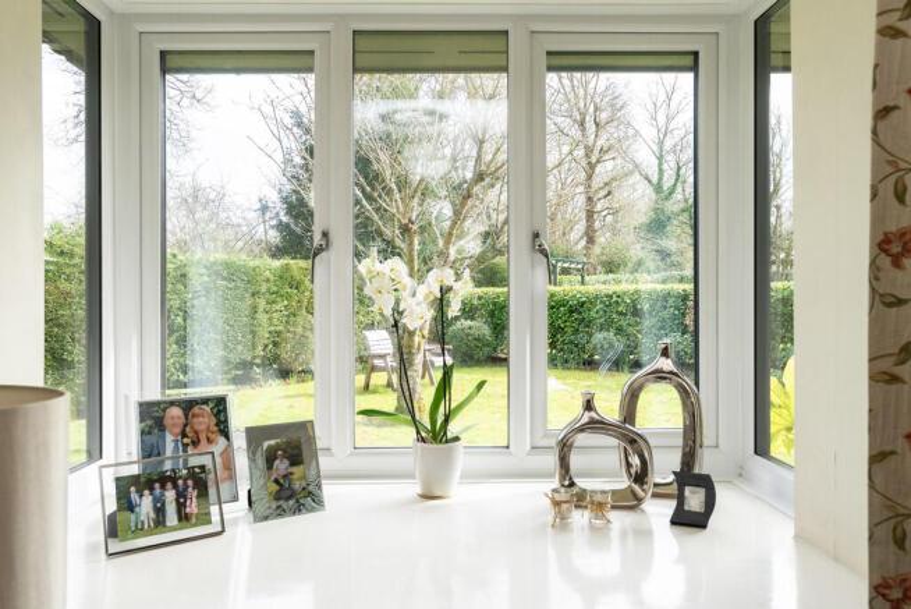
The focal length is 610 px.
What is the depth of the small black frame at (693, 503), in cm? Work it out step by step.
Edges: (694, 472), (694, 528)
Real size ≈ 12.8 cm
Size in the image = 528 − 472 = 56 px
Depth = focal length × real size ÷ size in the image = 610 × 12.8 ÷ 56 = 139.4 cm
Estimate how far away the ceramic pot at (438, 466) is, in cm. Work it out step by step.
Edges: (438, 443), (438, 499)
Real size ≈ 14.5 cm
Size in the image = 499 − 443 = 56 px
Depth = focal length × real size ÷ size in the image = 610 × 14.5 ÷ 56 = 157.9 cm
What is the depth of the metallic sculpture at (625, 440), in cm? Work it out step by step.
Edges: (584, 390), (584, 506)
Real size ≈ 28.8 cm
Size in the image = 506 − 390 = 116 px
Depth = focal length × real size ÷ size in the image = 610 × 28.8 ÷ 116 = 151.4 cm
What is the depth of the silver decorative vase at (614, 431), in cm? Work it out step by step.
Edges: (584, 390), (584, 506)
Real size ≈ 28.8 cm
Size in the image = 506 − 390 = 116 px
Depth = focal length × real size ÷ size in the image = 610 × 28.8 ÷ 116 = 151.4 cm
